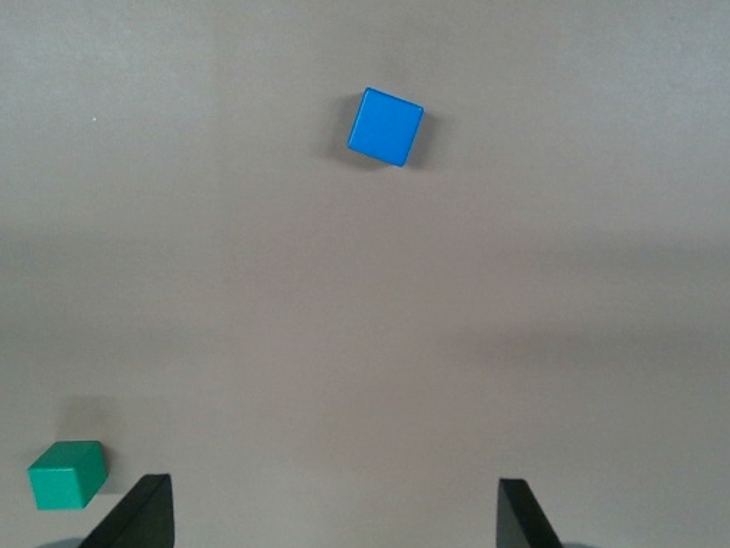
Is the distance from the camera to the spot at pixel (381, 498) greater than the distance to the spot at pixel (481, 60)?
yes

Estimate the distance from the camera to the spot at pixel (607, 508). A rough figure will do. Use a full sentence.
From where the picture was taken, the spot at pixel (607, 508) is about 598 mm away.

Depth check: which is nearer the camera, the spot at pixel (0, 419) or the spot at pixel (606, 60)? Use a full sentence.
Depth-wise, of the spot at pixel (0, 419) and the spot at pixel (606, 60), the nearer is the spot at pixel (606, 60).

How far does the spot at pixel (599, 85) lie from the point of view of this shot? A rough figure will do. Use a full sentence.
The spot at pixel (599, 85) lies at roughly 481 mm from the camera.

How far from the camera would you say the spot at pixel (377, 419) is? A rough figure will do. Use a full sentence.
The distance between the lens and the spot at pixel (377, 419) is 575 mm.

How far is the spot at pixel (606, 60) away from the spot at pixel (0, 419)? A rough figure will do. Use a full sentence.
Going straight from the spot at pixel (606, 60) to the spot at pixel (0, 419) covers 692 mm.

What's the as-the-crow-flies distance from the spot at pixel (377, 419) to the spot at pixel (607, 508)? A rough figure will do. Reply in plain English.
Straight-line distance, the spot at pixel (377, 419) to the spot at pixel (607, 508): 280 mm.

